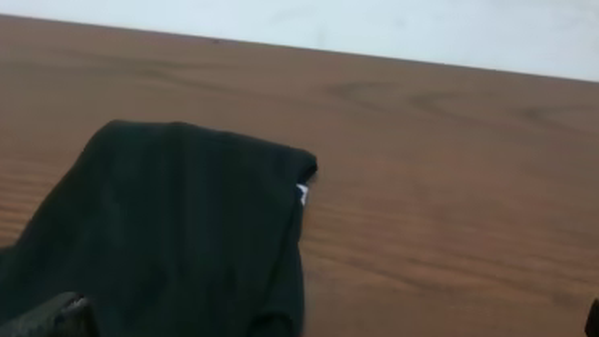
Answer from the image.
Which is nearest the camera out of the folded garment @ (165, 245) and the spot at (290, 158)?

the folded garment @ (165, 245)

Straight-line distance, the folded garment @ (165, 245) to the spot at (395, 274)?

13.8 cm

Depth reading at the spot at (395, 274)?

32.6 cm

Relative to the camera, is the spot at (545, 215) farther off than the spot at (37, 94)?

no

